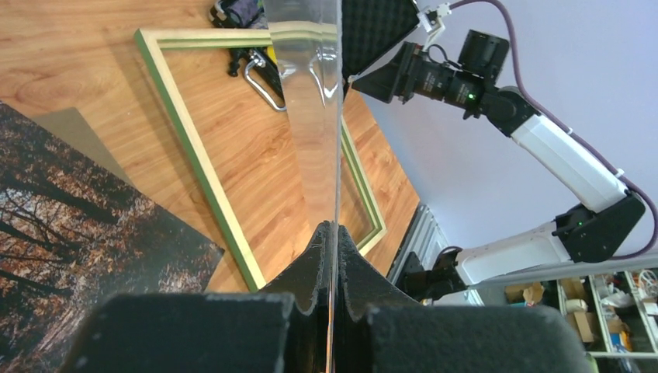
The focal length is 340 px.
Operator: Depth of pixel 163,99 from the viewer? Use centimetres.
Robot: 41.8 centimetres
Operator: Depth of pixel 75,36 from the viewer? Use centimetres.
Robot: 39.0 centimetres
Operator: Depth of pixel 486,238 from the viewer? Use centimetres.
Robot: 97.9 centimetres
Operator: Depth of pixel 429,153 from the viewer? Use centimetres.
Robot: 91.9 centimetres
